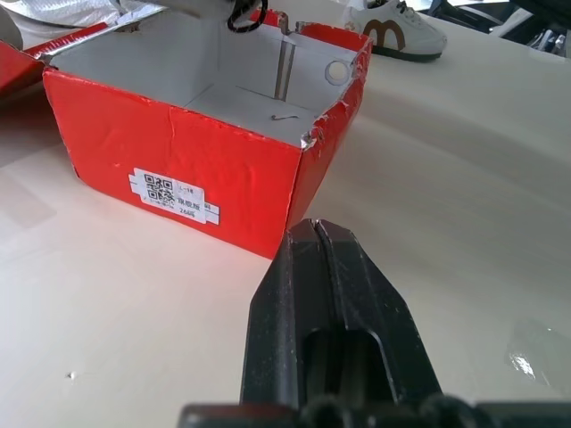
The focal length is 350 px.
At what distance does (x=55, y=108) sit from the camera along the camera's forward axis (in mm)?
198

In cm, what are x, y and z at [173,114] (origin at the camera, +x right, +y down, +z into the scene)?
(-5.6, -5.0, 17.5)

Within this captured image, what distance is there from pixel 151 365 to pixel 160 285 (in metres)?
0.044

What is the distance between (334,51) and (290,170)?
0.181m

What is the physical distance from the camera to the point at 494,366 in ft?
0.628

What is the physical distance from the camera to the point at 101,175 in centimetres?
22.4

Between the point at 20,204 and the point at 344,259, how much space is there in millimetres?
235

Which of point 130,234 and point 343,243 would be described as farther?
point 130,234

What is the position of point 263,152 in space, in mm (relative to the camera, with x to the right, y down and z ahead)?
(-11, -31, 172)

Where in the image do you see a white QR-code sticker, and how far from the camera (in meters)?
(173, 193), 0.211 meters

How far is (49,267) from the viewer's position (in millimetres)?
193

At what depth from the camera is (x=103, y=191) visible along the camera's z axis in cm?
23.5

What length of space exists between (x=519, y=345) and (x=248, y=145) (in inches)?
7.62

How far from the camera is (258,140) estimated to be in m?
0.168

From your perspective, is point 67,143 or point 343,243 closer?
point 343,243

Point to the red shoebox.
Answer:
(206, 169)

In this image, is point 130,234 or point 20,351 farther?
point 130,234

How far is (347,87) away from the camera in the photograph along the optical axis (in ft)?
0.726

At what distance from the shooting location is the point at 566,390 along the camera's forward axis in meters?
0.188
